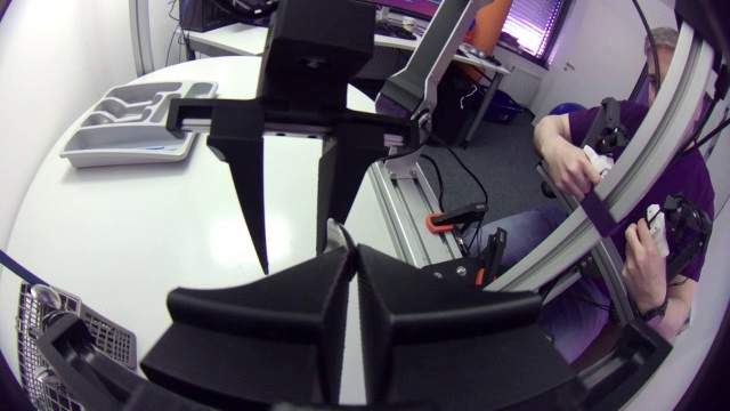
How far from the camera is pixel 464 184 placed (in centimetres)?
158.3

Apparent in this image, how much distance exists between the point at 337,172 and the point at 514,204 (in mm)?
1821

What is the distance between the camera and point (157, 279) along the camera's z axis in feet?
0.838

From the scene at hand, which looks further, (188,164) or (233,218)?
(188,164)

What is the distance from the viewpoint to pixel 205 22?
915 mm

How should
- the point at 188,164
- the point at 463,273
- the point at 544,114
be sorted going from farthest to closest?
the point at 544,114 → the point at 188,164 → the point at 463,273

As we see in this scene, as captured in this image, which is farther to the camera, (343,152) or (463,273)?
(463,273)

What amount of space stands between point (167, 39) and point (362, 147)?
63.33 inches

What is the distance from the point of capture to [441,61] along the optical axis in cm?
33.5

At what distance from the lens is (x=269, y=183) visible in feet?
1.338

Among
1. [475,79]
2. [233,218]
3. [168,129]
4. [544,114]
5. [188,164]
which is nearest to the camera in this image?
[168,129]

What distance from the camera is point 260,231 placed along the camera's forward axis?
136 mm

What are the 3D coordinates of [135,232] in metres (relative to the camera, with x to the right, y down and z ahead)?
(-0.336, 0.071, 0.286)

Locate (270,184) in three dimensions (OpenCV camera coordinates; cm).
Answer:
(-13.6, -0.3, 40.7)

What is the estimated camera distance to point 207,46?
3.322 feet

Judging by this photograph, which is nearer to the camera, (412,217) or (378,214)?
(412,217)

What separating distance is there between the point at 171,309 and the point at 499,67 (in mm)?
1925

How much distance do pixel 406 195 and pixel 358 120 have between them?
0.839 feet

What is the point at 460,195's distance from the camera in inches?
59.08

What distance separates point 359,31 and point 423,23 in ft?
6.824

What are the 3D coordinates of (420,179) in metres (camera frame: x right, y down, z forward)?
(0.111, -0.010, 0.423)

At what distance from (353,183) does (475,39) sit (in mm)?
2250

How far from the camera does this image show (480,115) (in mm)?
1726
